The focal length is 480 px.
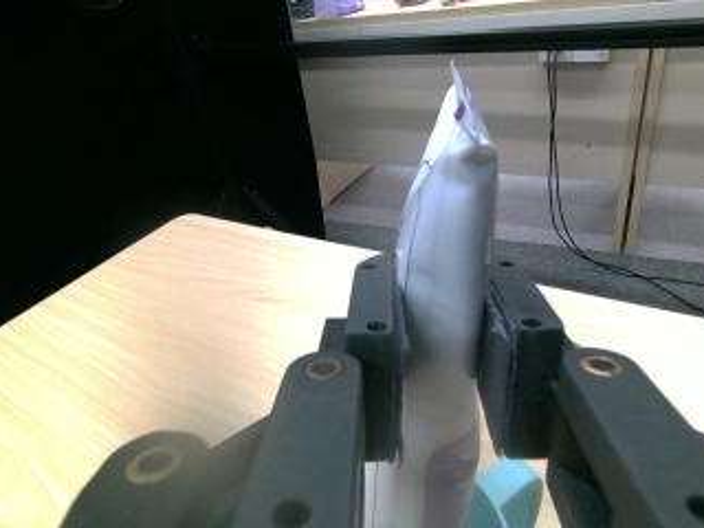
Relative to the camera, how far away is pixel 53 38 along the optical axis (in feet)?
4.023

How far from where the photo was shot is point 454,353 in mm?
89

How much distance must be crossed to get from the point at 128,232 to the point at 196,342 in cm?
113.6

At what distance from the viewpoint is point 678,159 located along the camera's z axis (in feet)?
4.108

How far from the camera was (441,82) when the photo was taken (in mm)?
1484

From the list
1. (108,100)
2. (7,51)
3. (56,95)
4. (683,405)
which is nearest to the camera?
(683,405)

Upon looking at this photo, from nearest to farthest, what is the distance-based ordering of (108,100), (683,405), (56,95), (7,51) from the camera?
(683,405) < (7,51) < (56,95) < (108,100)

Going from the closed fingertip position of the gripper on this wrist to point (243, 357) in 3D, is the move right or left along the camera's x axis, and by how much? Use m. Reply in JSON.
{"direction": "left", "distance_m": 0.114}

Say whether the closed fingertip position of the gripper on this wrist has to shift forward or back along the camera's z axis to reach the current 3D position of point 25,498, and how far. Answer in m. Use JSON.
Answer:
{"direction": "forward", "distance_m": 0.249}

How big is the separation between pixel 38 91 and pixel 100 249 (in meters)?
0.427

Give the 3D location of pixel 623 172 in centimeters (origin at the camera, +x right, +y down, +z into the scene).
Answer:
(80.5, -27.1, 135.0)

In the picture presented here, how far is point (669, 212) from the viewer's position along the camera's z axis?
1.574 m

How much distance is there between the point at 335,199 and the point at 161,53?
96.8 centimetres

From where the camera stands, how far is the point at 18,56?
3.844ft

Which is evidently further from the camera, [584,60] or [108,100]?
[108,100]

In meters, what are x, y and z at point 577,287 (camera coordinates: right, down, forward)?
(0.699, 0.072, 1.427)

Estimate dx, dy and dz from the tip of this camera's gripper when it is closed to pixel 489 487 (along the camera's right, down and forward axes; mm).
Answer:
(39, 86, 82)

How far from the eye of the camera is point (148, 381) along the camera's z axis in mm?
435

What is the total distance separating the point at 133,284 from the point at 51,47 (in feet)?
3.187

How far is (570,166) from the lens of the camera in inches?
55.97

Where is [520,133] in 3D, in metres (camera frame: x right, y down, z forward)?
(0.523, -0.406, 1.443)

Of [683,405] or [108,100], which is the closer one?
[683,405]

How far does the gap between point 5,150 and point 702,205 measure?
2.060 m

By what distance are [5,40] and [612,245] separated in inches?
68.56

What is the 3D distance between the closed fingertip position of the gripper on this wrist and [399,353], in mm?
33

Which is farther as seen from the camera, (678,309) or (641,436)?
(678,309)

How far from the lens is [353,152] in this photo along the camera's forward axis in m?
1.830
